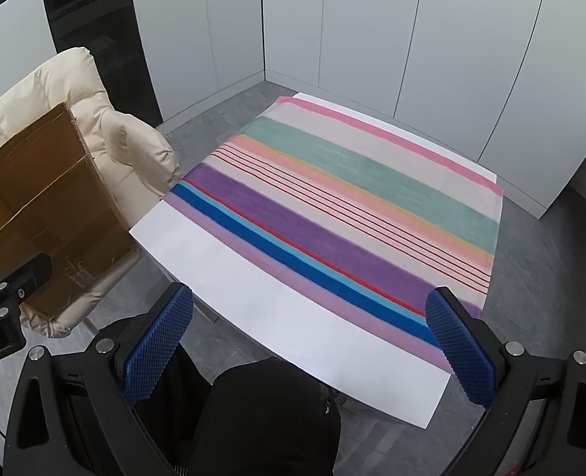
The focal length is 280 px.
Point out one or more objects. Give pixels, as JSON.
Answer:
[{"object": "box", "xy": [46, 211]}]

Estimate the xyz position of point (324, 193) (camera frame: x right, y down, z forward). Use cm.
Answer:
(5.6, -7.9, 48.9)

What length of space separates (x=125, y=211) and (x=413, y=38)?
1.231 meters

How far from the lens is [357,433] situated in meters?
0.665

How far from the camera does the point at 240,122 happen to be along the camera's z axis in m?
1.392

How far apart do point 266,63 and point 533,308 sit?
1982 mm

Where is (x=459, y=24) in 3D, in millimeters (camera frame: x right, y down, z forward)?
(646, -811, 707)

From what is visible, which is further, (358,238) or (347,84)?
(347,84)

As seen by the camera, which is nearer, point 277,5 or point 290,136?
point 290,136

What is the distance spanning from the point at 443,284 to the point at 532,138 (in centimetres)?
101.8

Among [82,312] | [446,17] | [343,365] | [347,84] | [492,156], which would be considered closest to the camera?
[343,365]

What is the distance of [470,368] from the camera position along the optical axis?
70 millimetres

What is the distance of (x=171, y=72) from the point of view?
1.130 m

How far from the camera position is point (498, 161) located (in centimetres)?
101.4

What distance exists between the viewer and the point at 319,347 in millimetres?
351

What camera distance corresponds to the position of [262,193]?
0.491 meters

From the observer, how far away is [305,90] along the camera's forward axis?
1526 mm

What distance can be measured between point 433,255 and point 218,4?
1496mm
